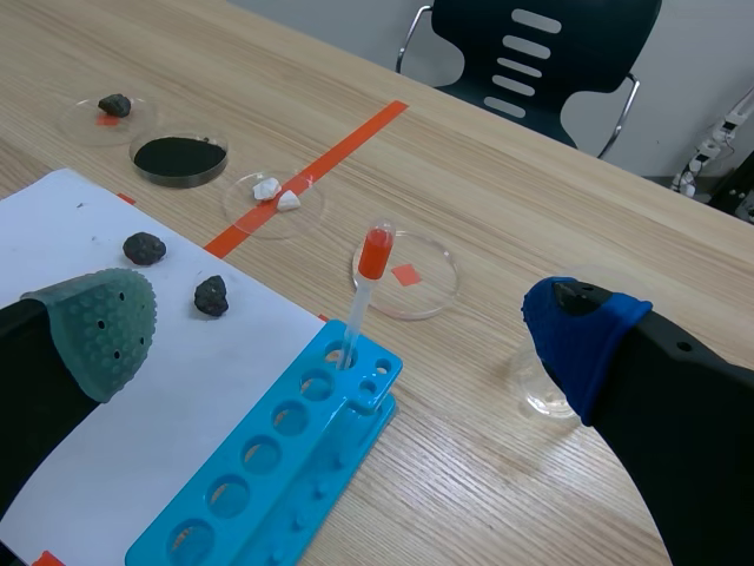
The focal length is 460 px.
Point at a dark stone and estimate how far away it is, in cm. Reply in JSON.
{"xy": [113, 105], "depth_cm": 46.3}
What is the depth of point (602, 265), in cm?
43.5
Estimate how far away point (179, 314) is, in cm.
33.9
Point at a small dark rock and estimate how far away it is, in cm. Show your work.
Pixel: (145, 248)
Edges: (131, 236), (156, 261)
Apparent size = sqrt((156 - 131)^2 + (261 - 236)^2) = 35 px
Real size ≈ 2.6 cm
Depth = focal length * real size / apparent size = 460 * 2.6 / 35 = 34.2 cm
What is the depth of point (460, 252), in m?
0.419
